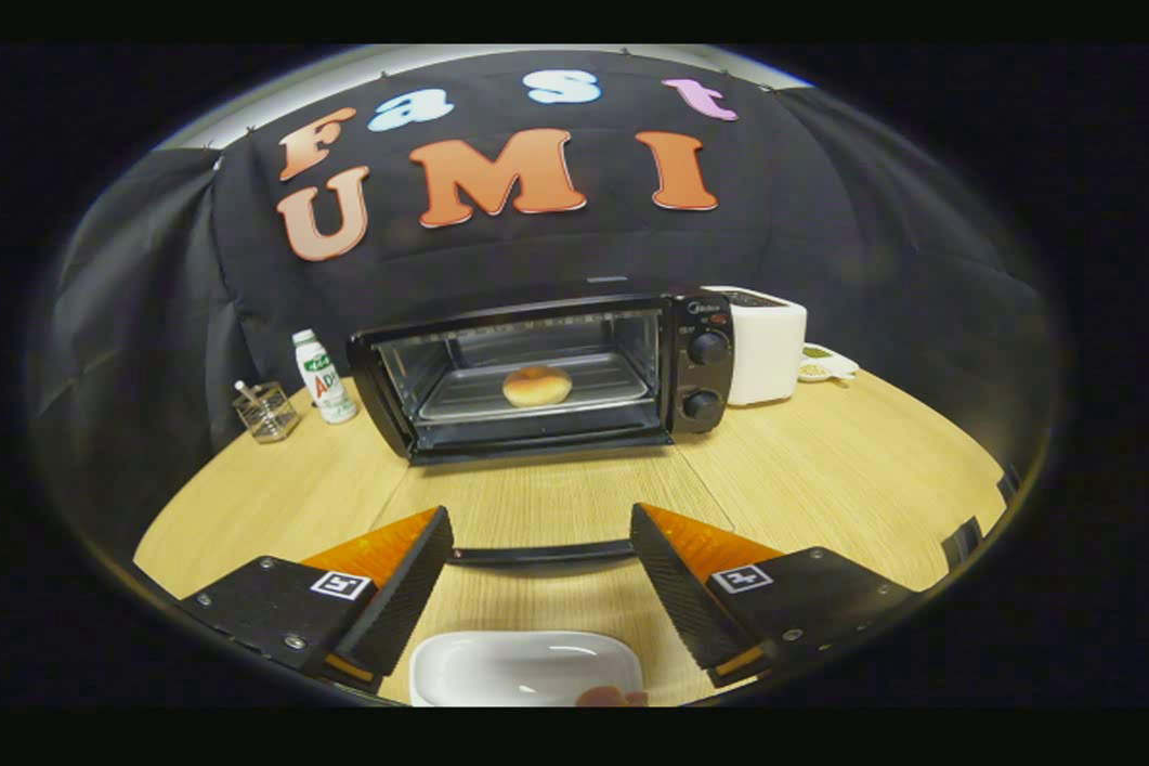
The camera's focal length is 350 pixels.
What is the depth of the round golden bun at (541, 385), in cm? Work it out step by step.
Real size ≈ 7.3 cm
Edges: (502, 390), (571, 383)
Size in pixels = √((571 - 502)² + (390 - 383)²) = 69 px
Depth = focal length × real size / size in pixels = 350 × 7.3 / 69 = 37.0 cm
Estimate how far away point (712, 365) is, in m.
0.303
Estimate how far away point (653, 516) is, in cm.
13.3
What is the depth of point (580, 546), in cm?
23.7
